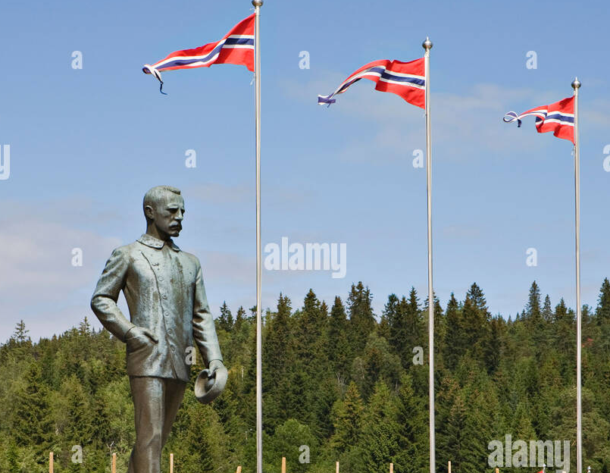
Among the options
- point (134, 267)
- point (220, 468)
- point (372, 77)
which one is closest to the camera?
point (134, 267)

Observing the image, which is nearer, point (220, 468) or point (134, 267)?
point (134, 267)

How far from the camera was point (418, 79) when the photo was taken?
19.3 m

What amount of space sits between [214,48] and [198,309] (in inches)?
238

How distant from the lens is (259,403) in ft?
50.3

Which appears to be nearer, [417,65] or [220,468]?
[417,65]

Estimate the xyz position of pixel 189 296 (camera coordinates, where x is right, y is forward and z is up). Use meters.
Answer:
(-1.11, 11.67, -0.57)

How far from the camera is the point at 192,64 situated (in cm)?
1666

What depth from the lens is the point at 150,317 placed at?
11345 millimetres

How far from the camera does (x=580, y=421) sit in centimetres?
2022

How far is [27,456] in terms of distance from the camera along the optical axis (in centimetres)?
7755

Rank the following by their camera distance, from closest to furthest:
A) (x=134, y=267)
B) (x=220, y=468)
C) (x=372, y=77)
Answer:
(x=134, y=267), (x=372, y=77), (x=220, y=468)

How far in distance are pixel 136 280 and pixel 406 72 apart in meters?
9.00

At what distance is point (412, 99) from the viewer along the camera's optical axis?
19231mm

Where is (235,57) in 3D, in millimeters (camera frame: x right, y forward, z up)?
(-974, 17043, 2500)

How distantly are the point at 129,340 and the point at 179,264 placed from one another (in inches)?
36.2

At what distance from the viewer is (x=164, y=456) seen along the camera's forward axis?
76926 mm

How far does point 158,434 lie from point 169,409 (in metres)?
0.33

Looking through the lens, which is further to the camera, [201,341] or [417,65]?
[417,65]

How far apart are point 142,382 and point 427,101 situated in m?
9.45

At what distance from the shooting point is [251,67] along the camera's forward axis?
17020 millimetres

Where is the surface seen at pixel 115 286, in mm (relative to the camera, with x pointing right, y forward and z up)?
(-1791, 11429, -469)

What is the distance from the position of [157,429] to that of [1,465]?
227 feet
